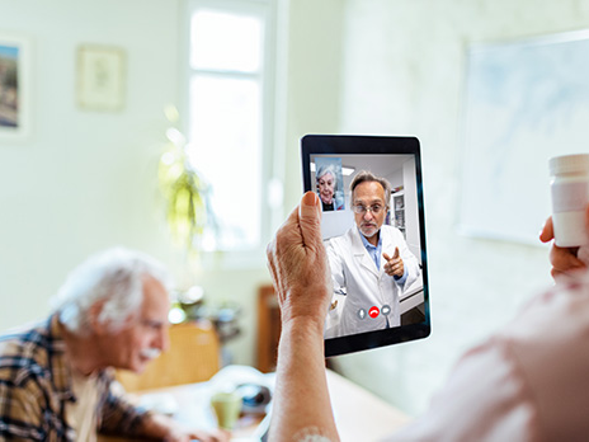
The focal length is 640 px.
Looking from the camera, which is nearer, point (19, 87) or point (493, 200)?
point (493, 200)

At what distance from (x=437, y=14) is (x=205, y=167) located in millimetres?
1565

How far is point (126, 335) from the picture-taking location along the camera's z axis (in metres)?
1.93

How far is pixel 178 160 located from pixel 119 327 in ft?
5.56

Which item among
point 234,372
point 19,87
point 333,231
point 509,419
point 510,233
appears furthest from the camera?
point 19,87

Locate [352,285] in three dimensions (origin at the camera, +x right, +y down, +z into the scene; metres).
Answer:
(0.08, 0.08, 0.85)

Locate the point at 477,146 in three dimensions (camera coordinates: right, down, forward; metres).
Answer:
(0.84, -0.34, 2.90)

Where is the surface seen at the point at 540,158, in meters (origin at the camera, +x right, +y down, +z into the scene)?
(1.00, -0.26, 2.56)

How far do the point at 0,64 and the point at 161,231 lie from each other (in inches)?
46.3

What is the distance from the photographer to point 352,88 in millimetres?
3903

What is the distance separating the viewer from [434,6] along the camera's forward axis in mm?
3197

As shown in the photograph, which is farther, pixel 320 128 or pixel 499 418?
pixel 320 128

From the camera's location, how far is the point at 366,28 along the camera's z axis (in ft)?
12.3

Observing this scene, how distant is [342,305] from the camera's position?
2.75 ft

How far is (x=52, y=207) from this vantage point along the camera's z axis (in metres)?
3.46

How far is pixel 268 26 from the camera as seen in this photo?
390 cm

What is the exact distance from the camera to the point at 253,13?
385 cm

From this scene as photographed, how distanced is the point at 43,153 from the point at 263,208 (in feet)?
4.23

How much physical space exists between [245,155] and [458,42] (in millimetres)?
1483

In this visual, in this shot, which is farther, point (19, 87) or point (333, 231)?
point (19, 87)

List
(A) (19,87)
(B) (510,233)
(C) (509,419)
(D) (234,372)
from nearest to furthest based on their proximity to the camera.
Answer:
(C) (509,419)
(D) (234,372)
(B) (510,233)
(A) (19,87)

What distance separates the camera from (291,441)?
0.65 m

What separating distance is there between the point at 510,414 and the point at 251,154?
362cm
